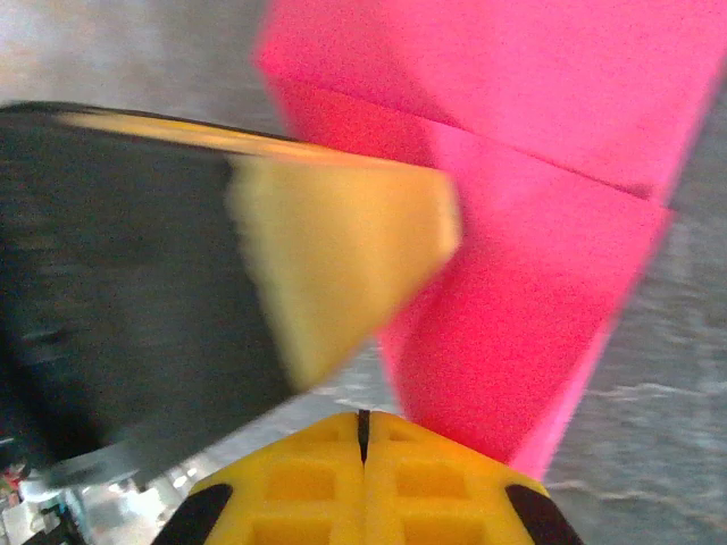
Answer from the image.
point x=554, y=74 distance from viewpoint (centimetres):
6.7
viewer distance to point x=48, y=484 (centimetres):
7.5
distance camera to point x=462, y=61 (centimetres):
7.7
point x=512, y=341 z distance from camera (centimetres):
7.7
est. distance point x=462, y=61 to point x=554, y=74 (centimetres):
1.7
